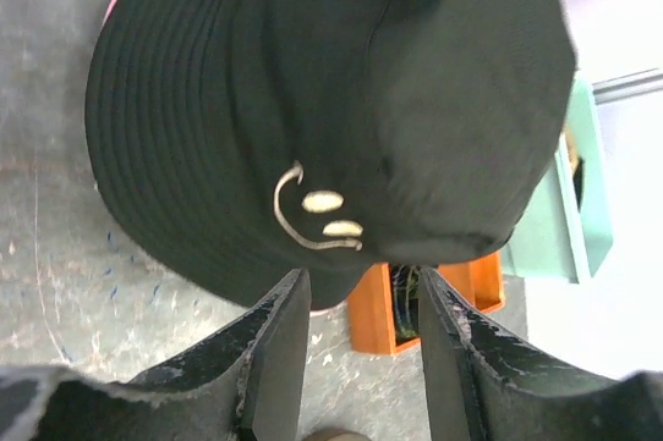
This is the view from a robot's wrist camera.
1. how far is the hat near (330, 98) away from the gripper tips
(in m) Reply in plain English.
Approximately 0.07 m.
2. With respect to the gripper, is the black brim near (173, 177) located on the left or on the right? Reply in plain English.
Left.
3. Compute the distance along the gripper's forward axis from the finger tips to the black brim near (173, 177). (in m) Reply in plain English.
0.07 m or so.
